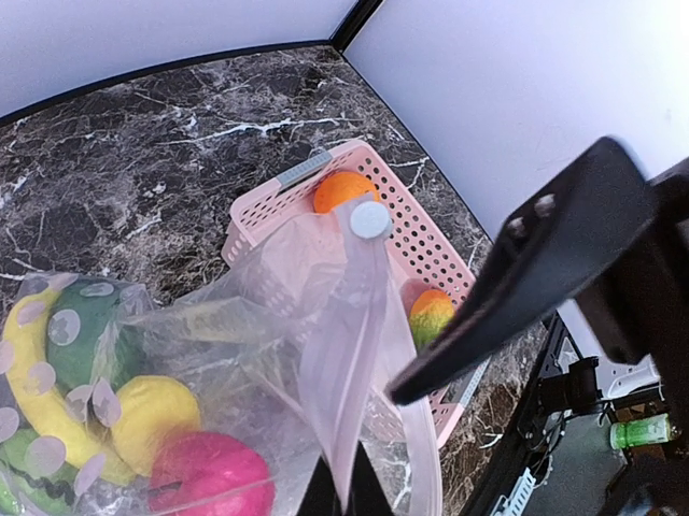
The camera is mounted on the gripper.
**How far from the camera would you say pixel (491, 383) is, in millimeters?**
Approximately 497 mm.

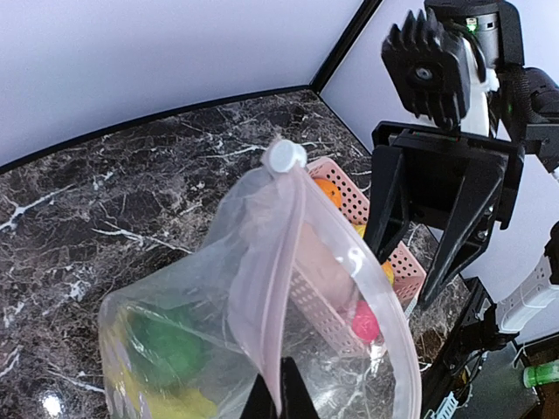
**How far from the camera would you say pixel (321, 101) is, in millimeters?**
Approximately 829 mm.

